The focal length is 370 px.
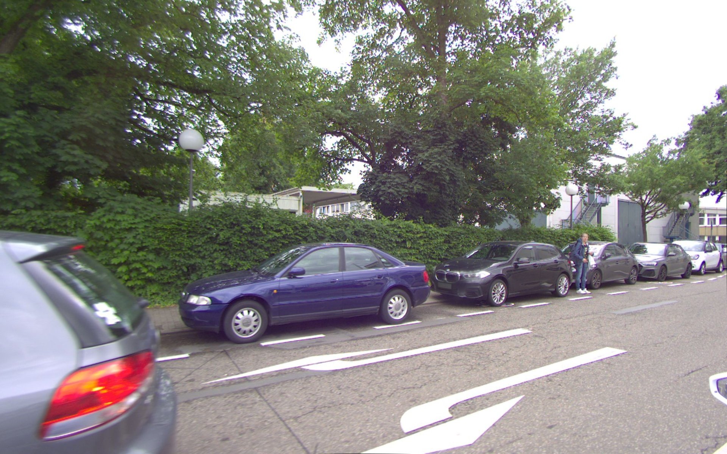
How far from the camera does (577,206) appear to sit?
99.5ft

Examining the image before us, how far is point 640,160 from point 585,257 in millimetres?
20084

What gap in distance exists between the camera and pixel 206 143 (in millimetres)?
13155

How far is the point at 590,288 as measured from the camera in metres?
11.2

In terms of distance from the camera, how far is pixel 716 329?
19.6 feet

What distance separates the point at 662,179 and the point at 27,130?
31421 millimetres

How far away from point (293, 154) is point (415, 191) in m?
6.40

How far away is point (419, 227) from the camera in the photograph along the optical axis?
1172 cm

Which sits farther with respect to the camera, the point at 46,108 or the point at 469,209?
the point at 469,209

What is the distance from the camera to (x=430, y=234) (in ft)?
39.3

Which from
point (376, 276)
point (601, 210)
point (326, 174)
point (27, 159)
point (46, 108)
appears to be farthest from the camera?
point (601, 210)

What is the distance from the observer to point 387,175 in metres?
12.6

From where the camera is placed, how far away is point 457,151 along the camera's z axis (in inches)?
505

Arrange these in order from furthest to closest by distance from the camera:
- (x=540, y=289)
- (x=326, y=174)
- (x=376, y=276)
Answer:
(x=326, y=174)
(x=540, y=289)
(x=376, y=276)

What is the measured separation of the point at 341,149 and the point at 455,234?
7.77m

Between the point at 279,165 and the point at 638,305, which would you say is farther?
the point at 279,165

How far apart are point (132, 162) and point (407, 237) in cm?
777

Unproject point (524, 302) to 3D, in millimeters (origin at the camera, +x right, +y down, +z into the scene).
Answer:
(3665, 1629, 8634)

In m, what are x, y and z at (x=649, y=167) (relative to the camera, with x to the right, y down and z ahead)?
(18.66, -3.92, 24.59)

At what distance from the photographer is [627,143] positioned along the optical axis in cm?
2084

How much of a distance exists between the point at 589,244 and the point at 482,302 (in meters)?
4.49

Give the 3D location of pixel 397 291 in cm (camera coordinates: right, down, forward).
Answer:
(57, 107, 674)

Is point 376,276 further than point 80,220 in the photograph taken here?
No
